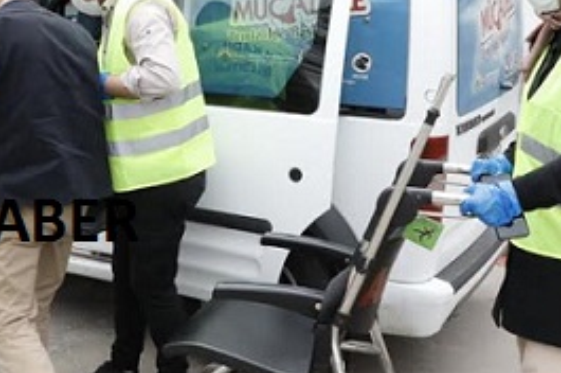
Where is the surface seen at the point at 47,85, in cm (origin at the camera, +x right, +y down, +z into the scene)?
(-78, -34, 331)

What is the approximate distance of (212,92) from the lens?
402 cm

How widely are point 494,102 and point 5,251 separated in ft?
6.91

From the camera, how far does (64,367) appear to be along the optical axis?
430cm

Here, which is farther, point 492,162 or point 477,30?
point 477,30

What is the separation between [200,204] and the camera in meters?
4.08

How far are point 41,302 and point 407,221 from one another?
61.7 inches

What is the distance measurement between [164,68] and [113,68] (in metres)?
0.26

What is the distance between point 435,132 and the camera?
3.72 m

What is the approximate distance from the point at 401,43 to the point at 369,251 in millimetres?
1096

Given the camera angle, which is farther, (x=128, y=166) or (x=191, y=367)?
(x=191, y=367)

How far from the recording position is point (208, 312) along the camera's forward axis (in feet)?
11.1

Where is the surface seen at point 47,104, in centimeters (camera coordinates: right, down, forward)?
(-78, -27, 331)

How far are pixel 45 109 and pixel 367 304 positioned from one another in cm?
124

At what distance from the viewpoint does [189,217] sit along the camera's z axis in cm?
410

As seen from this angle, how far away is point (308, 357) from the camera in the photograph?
3109 mm

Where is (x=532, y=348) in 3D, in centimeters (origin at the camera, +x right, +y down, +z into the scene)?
(74, 47, 300)

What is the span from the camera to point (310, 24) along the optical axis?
3.82m

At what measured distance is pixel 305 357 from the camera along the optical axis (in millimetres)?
3103

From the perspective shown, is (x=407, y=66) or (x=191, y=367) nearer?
(x=407, y=66)

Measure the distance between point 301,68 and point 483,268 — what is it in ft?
4.01
